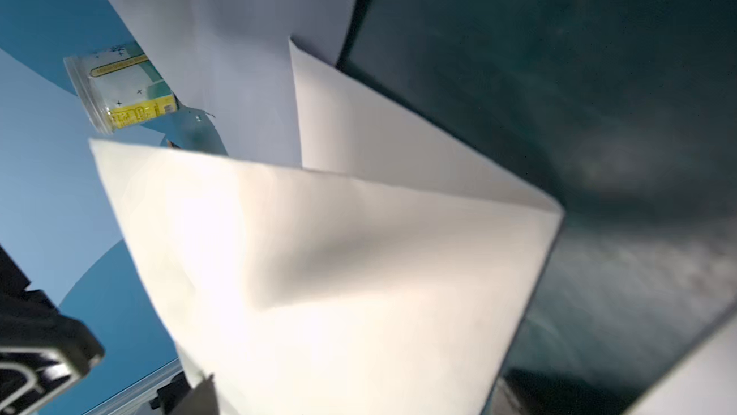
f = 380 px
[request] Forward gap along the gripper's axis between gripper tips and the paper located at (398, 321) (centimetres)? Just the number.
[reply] 1.4
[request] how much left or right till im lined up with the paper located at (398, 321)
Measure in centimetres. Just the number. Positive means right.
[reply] 1.3
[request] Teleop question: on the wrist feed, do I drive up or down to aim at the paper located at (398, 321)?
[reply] up
